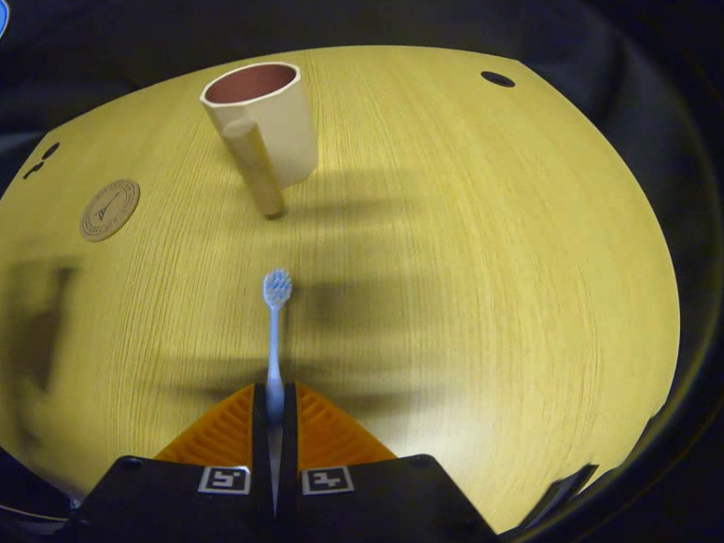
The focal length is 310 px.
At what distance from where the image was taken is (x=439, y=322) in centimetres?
19.6

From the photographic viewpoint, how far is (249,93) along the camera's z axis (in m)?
0.201

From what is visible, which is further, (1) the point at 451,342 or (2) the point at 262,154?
(1) the point at 451,342

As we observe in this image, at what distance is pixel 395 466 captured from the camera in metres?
0.071

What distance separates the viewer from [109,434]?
14.5 centimetres

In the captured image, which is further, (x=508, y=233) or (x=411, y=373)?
(x=508, y=233)

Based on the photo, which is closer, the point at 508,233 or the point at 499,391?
the point at 499,391

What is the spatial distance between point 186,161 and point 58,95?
18.80 inches

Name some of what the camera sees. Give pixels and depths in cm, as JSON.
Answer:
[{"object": "desktop", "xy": [468, 223], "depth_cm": 22.7}]

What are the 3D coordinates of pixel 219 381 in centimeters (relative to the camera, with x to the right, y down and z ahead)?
(-9.2, 8.7, 17.6)

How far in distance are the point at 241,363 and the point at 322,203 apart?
0.150m

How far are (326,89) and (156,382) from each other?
15.60 inches

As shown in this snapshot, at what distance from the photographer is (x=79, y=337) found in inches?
6.97

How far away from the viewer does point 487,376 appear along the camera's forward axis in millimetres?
181

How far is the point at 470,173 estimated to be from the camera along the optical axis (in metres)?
0.249

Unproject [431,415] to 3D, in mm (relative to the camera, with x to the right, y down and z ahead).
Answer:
(52, 103, 171)

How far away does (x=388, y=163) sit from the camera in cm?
25.1

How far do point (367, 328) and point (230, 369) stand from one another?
9.7 cm
